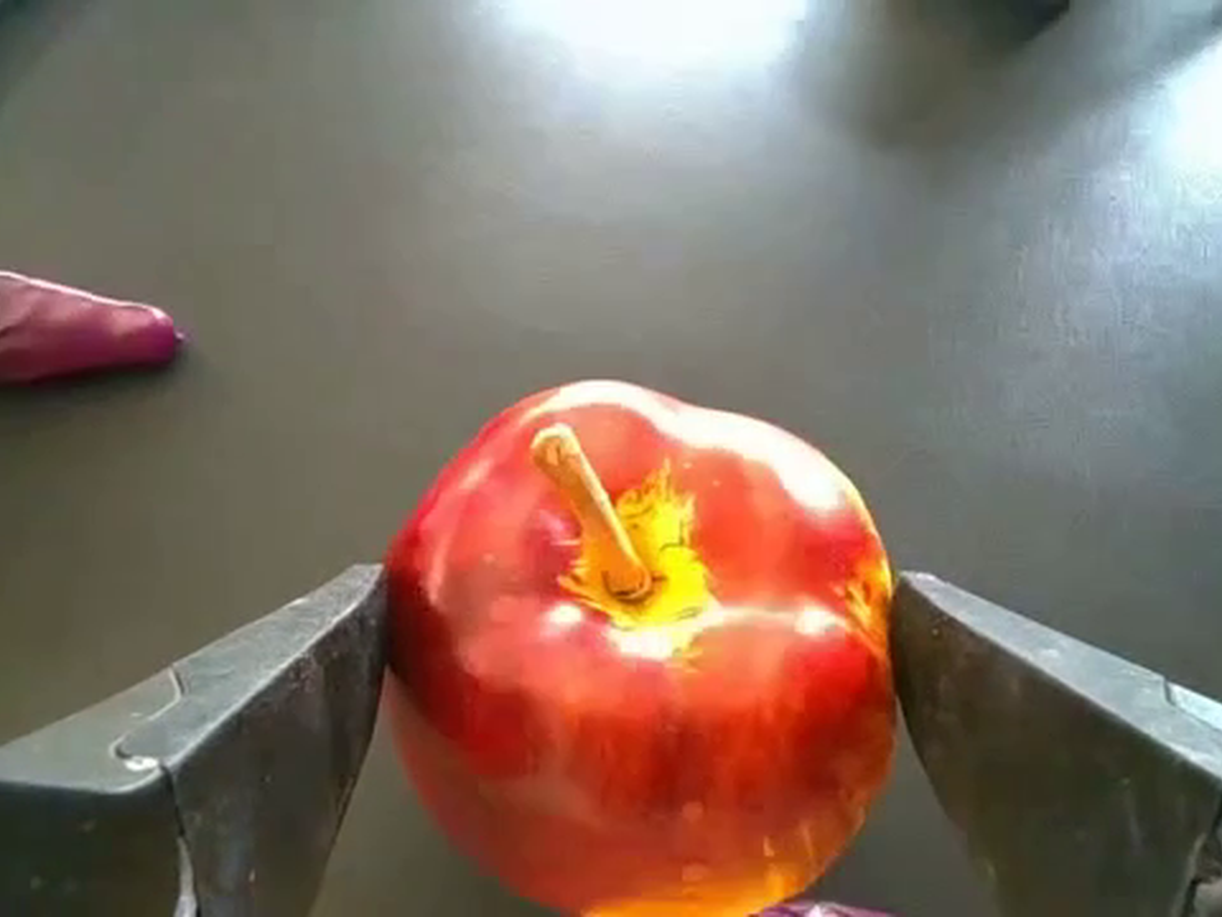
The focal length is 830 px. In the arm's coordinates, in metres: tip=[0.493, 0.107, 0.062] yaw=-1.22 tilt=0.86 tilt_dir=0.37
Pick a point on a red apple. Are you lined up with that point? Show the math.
Red apple: pixel (637, 640)
Spot straight below the gripper: (643, 610)
Offset right in the image ≈ -0.002 m
Offset up in the image ≈ -0.009 m
Image right, in the arm's axes = (cos(yaw), sin(yaw)) = (cos(-1.22), sin(-1.22)) = (0.344, -0.939)
Image up, in the arm's axes = (-sin(yaw), cos(yaw)) = (0.939, 0.344)
Move = offset right × image right + offset up × image up = -0.002 × (0.344, -0.939) + (-0.009) × (0.939, 0.344) = (-0.009, -0.001) m
Goal = tip + move = (0.493, 0.107) + (-0.009, -0.001) = (0.484, 0.106) m
Length of the move = √((-0.009)² + (-0.001)²) = 0.009 m
Lined up (within 0.02 m)? 0.009 < 0.02, so yes
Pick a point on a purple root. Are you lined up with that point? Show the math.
Purple root: pixel (47, 327)
Spot straight below the gripper: (643, 610)
Offset right in the image ≈ -0.135 m
Offset up in the image ≈ 0.087 m
Image right, in the arm's axes = (cos(yaw), sin(yaw)) = (cos(-1.22), sin(-1.22)) = (0.344, -0.939)
Image up, in the arm's axes = (-sin(yaw), cos(yaw)) = (0.939, 0.344)
Move = offset right × image right + offset up × image up = -0.135 × (0.344, -0.939) + 0.087 × (0.939, 0.344) = (0.035, 0.157) m
Goal = tip + move = (0.493, 0.107) + (0.035, 0.157) = (0.528, 0.264) m
Length of the move = √(0.035² + 0.157²) = 0.161 m
Lined up (within 0.02 m)? 0.161 ≥ 0.02, so no
